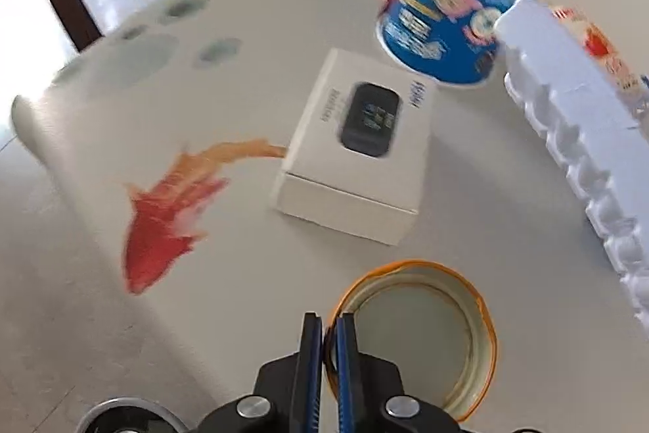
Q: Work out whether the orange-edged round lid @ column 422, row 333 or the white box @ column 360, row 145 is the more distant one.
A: white box
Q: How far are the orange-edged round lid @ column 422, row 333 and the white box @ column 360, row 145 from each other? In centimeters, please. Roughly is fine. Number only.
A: 9
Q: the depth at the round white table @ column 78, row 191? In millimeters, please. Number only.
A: 201
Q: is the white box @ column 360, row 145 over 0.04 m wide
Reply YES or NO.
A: YES
